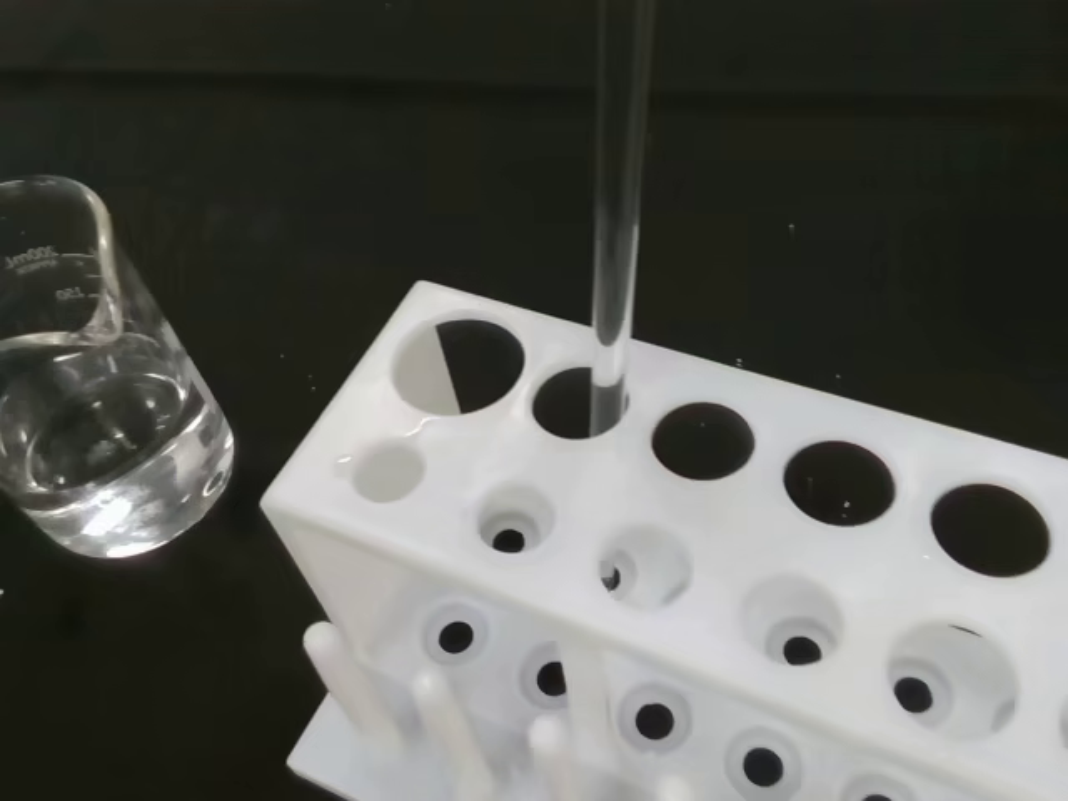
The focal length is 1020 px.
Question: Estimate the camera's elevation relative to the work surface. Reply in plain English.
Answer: The camera is at 26.7 cm.

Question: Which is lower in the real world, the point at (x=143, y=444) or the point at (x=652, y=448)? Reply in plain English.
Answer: The point at (x=143, y=444) is lower.

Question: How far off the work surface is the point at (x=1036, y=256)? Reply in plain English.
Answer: It's 0.0 cm up.

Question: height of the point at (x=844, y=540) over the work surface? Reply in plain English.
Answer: It's 9.1 cm up.

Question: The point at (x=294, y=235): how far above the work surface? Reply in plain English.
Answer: Its height is 0.0 cm.

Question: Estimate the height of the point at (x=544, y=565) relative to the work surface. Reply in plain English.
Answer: It's 9.0 cm up.

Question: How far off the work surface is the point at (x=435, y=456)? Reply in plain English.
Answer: It's 9.0 cm up.

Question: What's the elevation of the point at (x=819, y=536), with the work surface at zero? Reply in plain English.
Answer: Its height is 9.1 cm.

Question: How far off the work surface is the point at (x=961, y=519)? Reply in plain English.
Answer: Its height is 8.3 cm.

